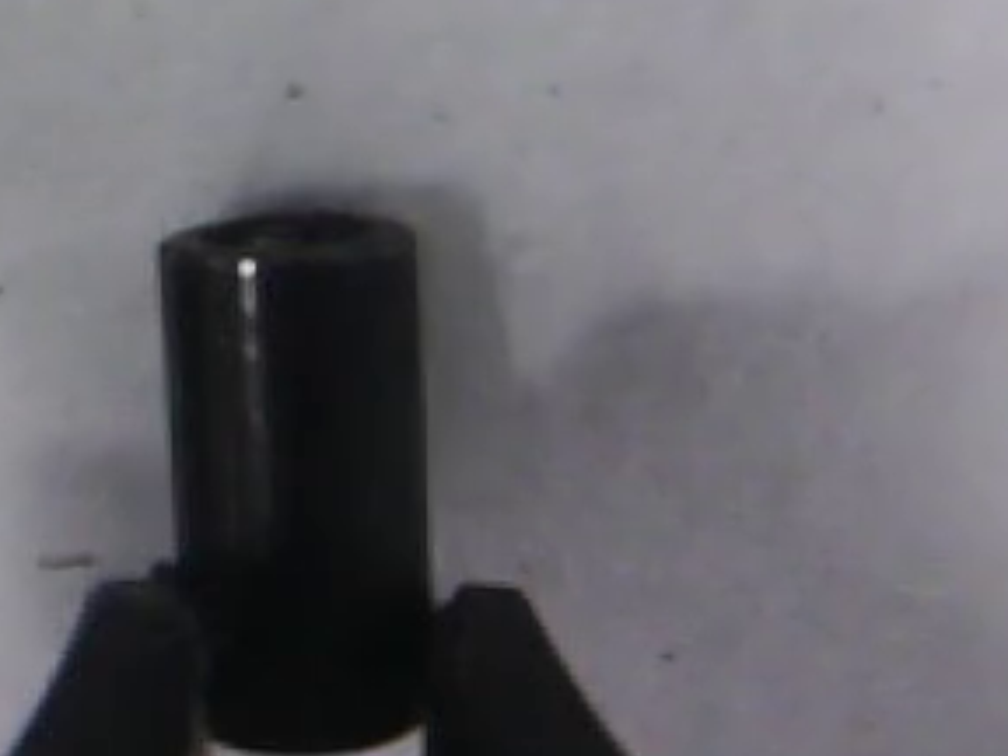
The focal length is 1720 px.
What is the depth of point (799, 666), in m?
0.13
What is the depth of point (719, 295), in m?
0.12
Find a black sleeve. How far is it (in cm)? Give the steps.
Pixel: (295, 407)
Opposite edges: (286, 212), (312, 754)
Apparent span = √((312 − 286)² + (754 − 212)²) = 543 px
Physical span ≈ 3.6 cm
Depth = focal length × physical span ÷ apparent span = 1720 × 3.6 ÷ 543 = 11.4 cm
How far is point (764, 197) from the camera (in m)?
0.12
